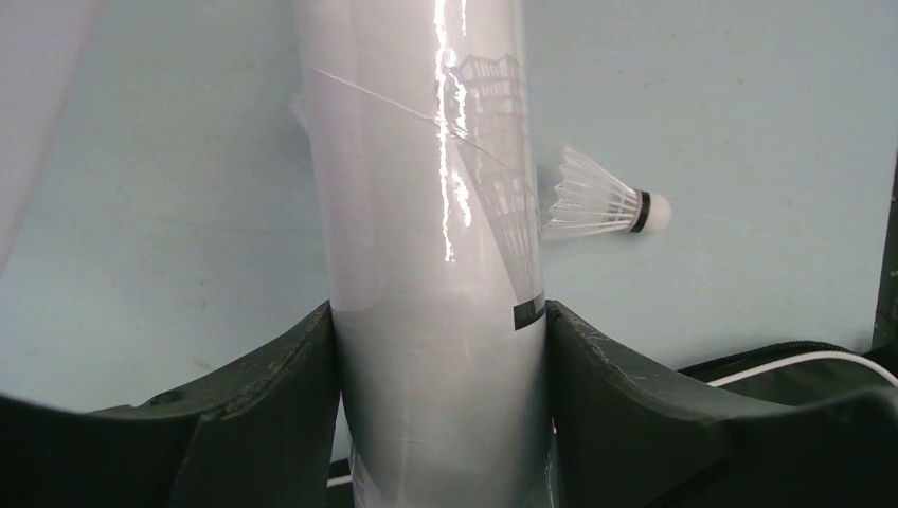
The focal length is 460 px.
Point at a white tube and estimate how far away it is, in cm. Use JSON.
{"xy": [413, 62], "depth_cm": 10.3}
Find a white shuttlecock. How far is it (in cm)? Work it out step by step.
Location: (599, 206)
Edges: (555, 193), (668, 223)
Size in the image = √((668 - 555)² + (223 - 193)²) = 117 px
True size ≈ 7.1 cm
Distance from the camera = focal length · true size / size in the image = 460 · 7.1 / 117 = 27.9 cm
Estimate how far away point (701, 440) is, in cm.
5.3
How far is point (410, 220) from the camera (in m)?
0.106
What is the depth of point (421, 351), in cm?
10.8
